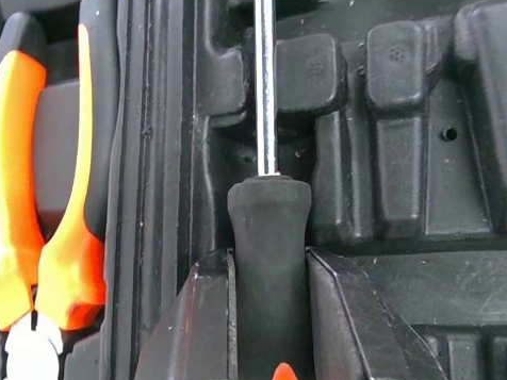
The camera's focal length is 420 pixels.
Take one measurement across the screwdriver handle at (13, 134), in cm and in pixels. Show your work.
Actual size ≈ 9.5 cm
Opposite edges: (6, 329), (18, 14)
Size in the image = √((18 − 6)² + (329 − 14)²) = 315 px
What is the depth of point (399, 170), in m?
0.089
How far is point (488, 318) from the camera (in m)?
0.087
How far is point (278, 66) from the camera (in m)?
0.099
